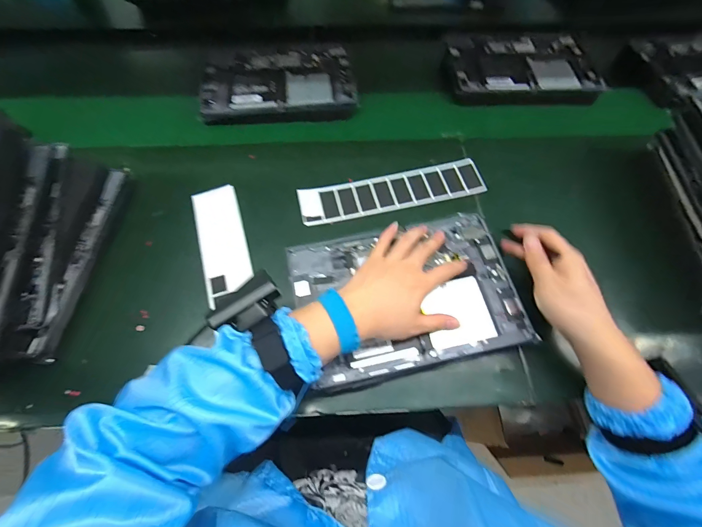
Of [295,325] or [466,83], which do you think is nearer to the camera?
[295,325]

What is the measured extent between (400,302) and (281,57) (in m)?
0.510

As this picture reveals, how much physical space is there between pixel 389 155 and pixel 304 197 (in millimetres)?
151

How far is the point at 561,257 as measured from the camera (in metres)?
0.340

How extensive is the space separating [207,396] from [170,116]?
481 mm

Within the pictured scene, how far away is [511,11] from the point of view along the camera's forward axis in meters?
0.738

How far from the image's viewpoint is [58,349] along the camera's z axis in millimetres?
359

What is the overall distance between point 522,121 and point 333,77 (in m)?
0.324

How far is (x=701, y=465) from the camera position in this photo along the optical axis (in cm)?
27.2

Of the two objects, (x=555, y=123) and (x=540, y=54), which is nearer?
(x=555, y=123)

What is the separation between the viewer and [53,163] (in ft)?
1.315

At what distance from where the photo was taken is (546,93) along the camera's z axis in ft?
1.802

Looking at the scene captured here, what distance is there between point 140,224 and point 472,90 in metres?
0.557

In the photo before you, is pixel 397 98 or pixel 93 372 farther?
pixel 397 98

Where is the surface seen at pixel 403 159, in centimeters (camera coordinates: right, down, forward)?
(8.2, -16.1, 49.9)

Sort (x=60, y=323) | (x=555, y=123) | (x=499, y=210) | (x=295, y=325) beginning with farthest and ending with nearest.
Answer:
(x=555, y=123), (x=499, y=210), (x=60, y=323), (x=295, y=325)

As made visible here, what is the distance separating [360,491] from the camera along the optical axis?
32.6 centimetres

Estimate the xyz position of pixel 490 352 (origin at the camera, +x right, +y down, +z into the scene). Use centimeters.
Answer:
(15.7, 10.0, 36.2)

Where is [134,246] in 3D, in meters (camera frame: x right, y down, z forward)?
(-0.289, -0.022, 0.431)

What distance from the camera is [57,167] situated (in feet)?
1.337

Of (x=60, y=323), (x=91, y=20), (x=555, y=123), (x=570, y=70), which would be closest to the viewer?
(x=60, y=323)

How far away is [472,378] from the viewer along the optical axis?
14.32 inches

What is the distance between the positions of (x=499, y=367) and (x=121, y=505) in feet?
1.176
